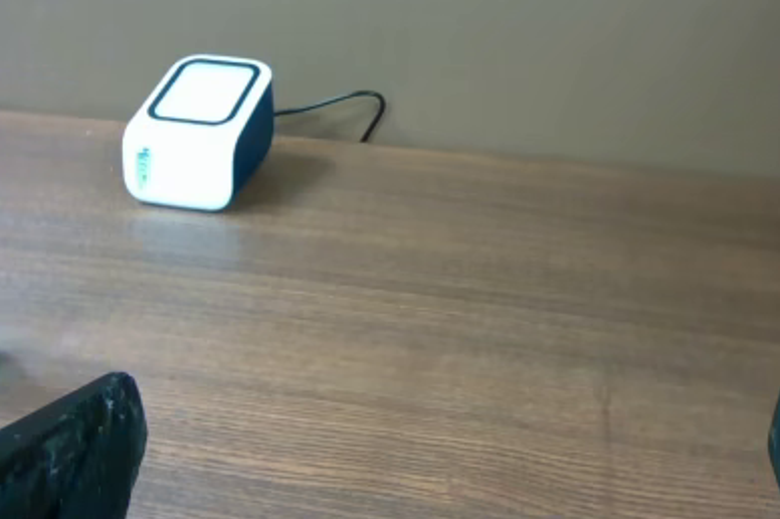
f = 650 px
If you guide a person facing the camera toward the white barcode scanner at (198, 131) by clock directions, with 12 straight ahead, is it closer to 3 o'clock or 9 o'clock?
3 o'clock.
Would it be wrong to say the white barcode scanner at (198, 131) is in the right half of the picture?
Yes.
